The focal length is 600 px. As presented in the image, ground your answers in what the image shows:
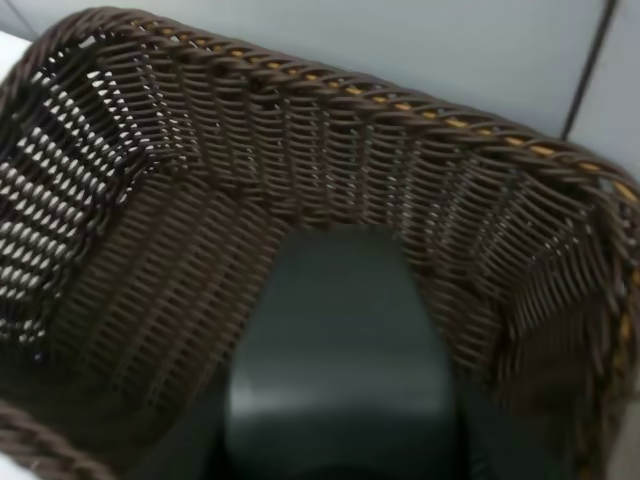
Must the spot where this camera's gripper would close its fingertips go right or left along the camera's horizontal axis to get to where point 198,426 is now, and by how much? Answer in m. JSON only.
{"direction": "left", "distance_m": 0.023}

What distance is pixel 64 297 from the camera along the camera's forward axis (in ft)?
1.238

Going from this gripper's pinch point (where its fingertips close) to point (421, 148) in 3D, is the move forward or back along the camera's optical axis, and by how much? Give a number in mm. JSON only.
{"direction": "forward", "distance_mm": 164}

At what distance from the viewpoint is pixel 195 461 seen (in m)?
0.085

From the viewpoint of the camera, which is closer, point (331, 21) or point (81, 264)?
point (331, 21)

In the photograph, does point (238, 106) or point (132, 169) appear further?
point (132, 169)

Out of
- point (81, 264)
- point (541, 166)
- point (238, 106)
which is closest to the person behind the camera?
point (541, 166)

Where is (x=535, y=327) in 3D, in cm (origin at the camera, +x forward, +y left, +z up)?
(30.0, -10.7, -4.1)

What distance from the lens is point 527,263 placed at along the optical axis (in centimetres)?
31.1

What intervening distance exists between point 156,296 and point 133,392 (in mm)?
58

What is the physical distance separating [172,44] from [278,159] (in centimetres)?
8.2

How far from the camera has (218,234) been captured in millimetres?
384

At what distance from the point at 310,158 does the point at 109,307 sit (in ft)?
0.512

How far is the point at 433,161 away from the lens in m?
0.290

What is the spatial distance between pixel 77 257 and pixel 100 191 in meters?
0.044

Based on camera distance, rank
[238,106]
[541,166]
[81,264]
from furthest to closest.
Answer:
[81,264] → [238,106] → [541,166]

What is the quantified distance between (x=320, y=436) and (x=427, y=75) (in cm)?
27.9

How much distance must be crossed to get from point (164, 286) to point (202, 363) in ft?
0.186

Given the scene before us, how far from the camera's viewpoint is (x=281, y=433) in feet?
0.282

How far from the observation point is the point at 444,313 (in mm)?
346

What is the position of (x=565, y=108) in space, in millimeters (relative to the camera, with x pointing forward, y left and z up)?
(312, -126, 70)

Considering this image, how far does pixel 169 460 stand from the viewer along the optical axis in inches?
3.34

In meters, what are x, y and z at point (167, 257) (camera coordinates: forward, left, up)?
(0.382, 0.096, -0.008)

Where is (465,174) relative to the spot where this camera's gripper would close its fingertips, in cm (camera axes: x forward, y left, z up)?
(16.9, -6.5, 6.4)

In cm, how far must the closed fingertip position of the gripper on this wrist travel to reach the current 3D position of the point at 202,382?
24.0

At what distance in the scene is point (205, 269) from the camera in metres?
0.376
